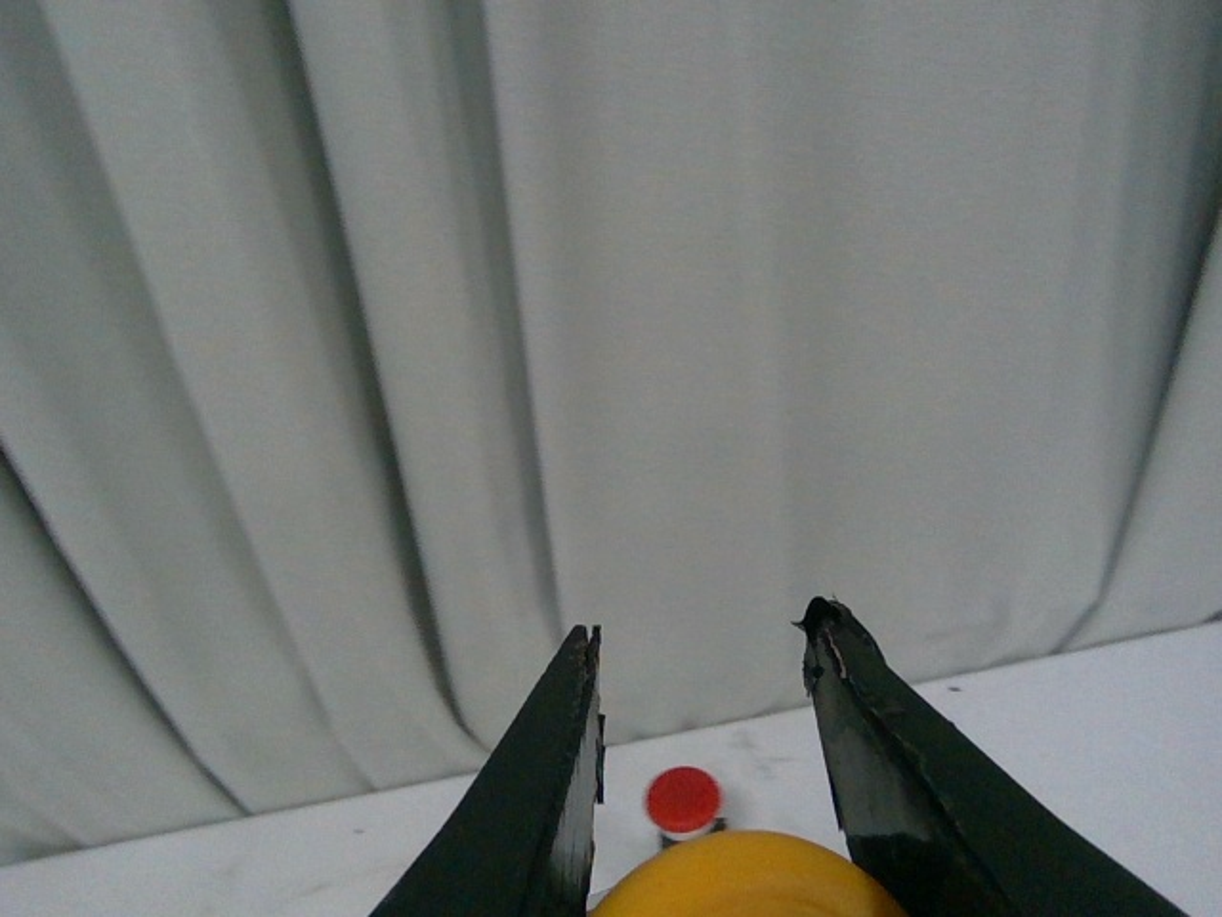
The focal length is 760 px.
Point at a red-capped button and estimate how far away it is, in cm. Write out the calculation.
Location: (684, 793)
Edges: (646, 800), (720, 800)
Apparent size = 720 − 646 = 74 px
True size ≈ 4.2 cm
Depth = focal length × true size / apparent size = 760 × 4.2 / 74 = 43.1 cm
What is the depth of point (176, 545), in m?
0.388
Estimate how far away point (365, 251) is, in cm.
32.1
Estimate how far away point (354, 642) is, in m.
0.432
